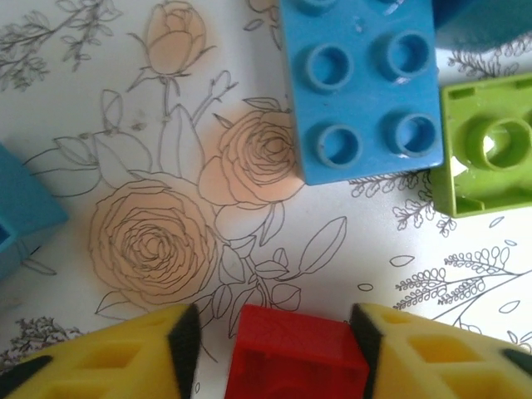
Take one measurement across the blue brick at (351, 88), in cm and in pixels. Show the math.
Actual size ≈ 3.1 cm
Opposite edges: (292, 93), (437, 81)
Size in pixels = √((437 − 292)² + (93 − 81)²) = 145 px
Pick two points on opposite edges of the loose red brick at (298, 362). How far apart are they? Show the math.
Actual size ≈ 3.3 cm
Opposite edges: (233, 350), (368, 375)
Size in pixels = √((368 − 233)² + (375 − 350)²) = 137 px
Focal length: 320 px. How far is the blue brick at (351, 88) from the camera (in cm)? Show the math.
Depth = focal length × actual size ÷ size in pixels = 320 × 3.1 ÷ 145 = 6.8 cm
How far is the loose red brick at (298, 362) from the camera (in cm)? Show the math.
Depth = focal length × actual size ÷ size in pixels = 320 × 3.3 ÷ 137 = 7.7 cm
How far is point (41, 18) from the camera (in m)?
0.084
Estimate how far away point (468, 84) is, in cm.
7.4
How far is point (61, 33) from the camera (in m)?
0.085
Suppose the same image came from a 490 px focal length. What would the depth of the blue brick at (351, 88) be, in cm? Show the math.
Depth = focal length × actual size ÷ size in pixels = 490 × 3.1 ÷ 145 = 10.5 cm
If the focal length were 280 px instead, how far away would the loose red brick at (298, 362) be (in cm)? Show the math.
Depth = focal length × actual size ÷ size in pixels = 280 × 3.3 ÷ 137 = 6.7 cm
